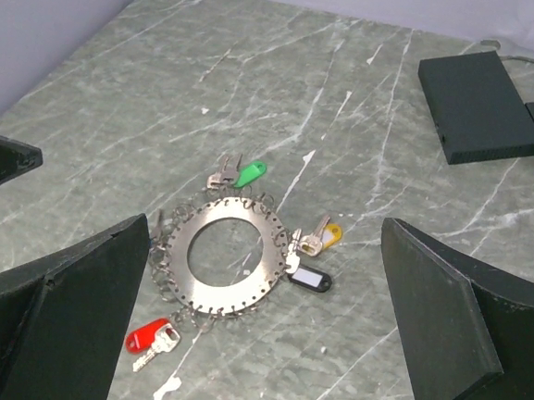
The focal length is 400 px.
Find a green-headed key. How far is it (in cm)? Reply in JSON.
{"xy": [249, 175], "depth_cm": 50.2}
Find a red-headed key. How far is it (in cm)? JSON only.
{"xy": [147, 335], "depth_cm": 40.5}
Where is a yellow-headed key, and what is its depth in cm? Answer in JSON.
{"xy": [329, 234], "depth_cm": 44.2}
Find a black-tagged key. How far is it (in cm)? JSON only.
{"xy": [310, 279], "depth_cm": 41.1}
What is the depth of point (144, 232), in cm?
14.6
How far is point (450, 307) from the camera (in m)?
0.089
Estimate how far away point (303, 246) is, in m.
0.437
